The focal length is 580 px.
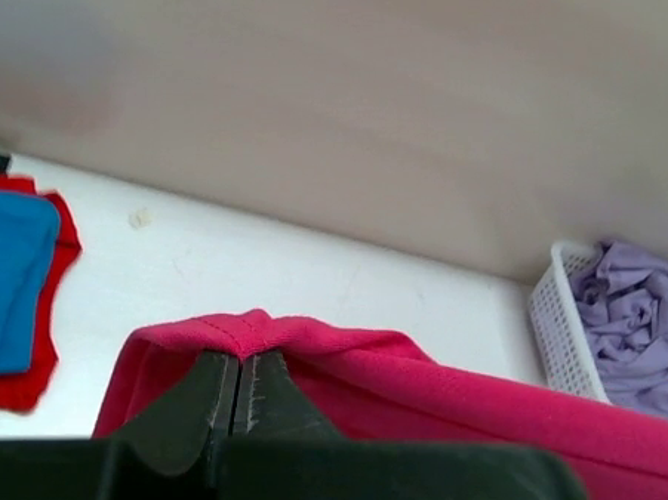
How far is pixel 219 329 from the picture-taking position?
13.3cm

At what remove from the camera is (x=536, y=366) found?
0.826 m

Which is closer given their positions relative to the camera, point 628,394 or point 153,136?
point 153,136

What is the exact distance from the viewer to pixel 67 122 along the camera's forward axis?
61.8 cm

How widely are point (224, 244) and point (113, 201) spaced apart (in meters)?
0.140

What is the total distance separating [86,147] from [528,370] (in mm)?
637

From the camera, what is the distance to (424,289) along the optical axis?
0.813 m

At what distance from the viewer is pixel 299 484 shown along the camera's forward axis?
3.2cm

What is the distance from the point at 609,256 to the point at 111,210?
0.659 m

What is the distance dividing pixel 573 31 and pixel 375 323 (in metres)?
0.378

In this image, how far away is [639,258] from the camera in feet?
2.784

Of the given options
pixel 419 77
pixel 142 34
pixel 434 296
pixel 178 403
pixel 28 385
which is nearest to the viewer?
pixel 178 403

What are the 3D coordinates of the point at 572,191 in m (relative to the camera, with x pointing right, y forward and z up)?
(0.294, 0.762, 0.072)

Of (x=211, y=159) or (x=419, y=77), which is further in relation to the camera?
(x=211, y=159)

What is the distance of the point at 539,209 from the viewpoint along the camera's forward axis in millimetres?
784

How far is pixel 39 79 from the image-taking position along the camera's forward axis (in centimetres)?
57.4

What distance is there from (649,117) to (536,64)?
160mm

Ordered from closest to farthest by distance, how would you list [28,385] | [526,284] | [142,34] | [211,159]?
[28,385], [142,34], [211,159], [526,284]

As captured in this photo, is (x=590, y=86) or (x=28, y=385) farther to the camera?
(x=590, y=86)

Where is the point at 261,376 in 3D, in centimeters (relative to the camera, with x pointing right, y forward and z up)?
(-1.4, 10.6, -2.4)

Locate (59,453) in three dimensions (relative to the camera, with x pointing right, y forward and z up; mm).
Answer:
(-16, 32, -12)

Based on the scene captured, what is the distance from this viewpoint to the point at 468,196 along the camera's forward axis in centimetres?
75.7

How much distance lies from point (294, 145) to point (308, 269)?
160 mm
